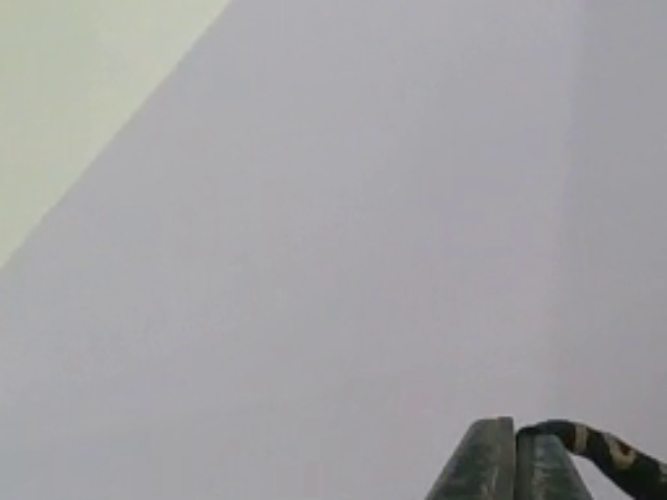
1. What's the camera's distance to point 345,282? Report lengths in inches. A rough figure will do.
37
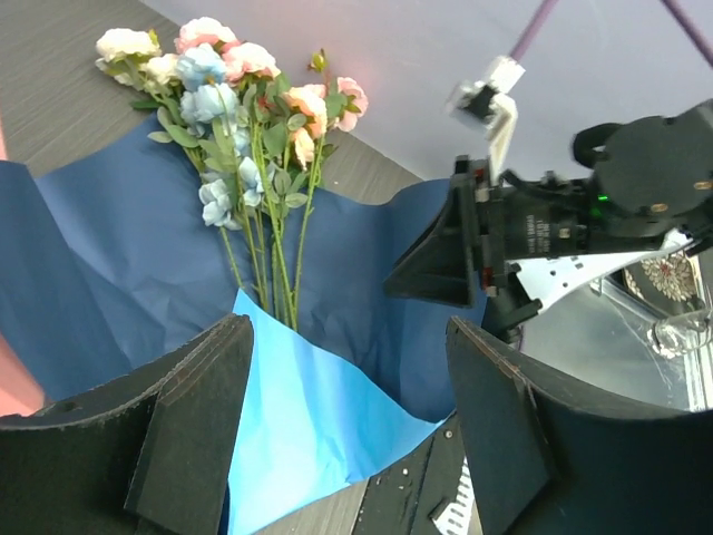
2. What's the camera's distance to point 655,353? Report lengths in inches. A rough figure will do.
30
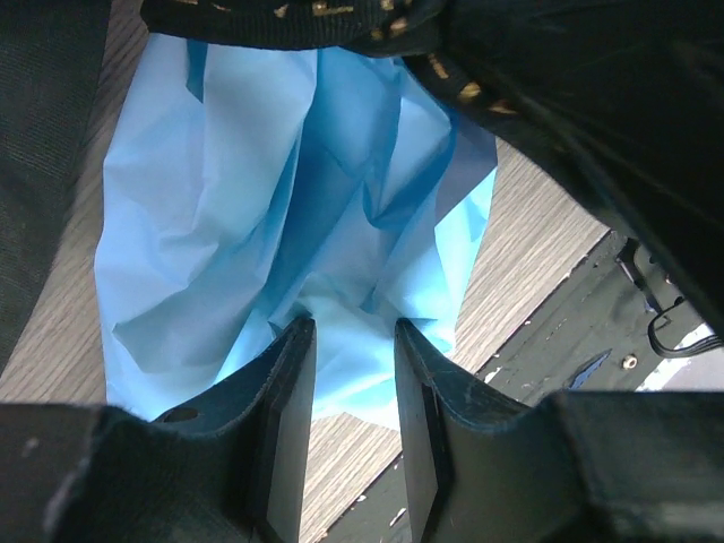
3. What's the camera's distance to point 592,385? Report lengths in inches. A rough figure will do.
10
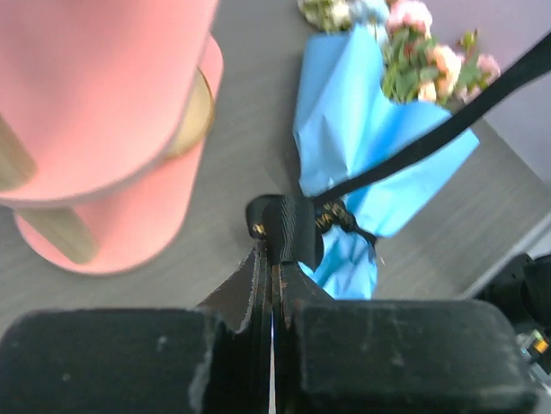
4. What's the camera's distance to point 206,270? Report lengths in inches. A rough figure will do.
16
